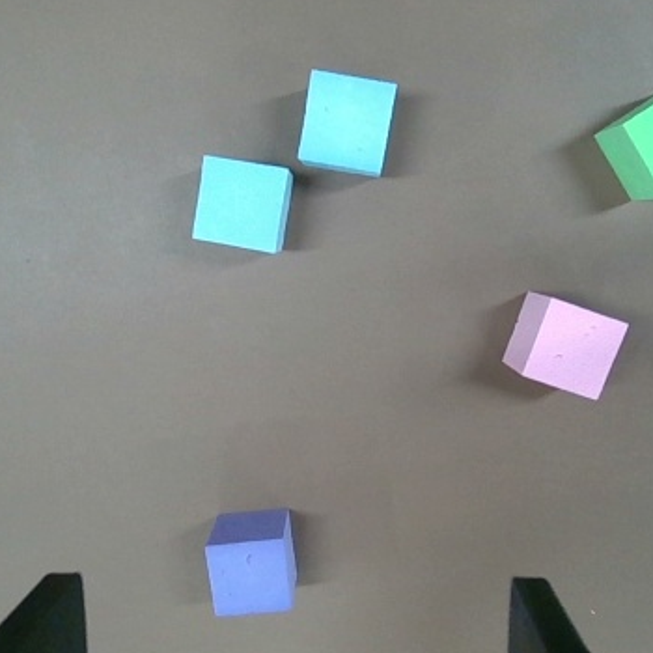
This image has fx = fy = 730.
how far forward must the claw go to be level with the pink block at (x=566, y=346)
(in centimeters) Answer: 36 centimeters
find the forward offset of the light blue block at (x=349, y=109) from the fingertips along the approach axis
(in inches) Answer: 14 inches
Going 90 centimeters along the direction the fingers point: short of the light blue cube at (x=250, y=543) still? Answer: Nope
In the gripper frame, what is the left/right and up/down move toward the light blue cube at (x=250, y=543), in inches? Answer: 2 inches to the left, then 5 inches down
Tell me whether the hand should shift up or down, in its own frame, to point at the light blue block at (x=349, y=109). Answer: Up
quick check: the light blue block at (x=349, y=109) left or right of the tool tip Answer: Right
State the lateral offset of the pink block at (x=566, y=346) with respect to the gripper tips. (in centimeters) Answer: 17 centimeters to the right
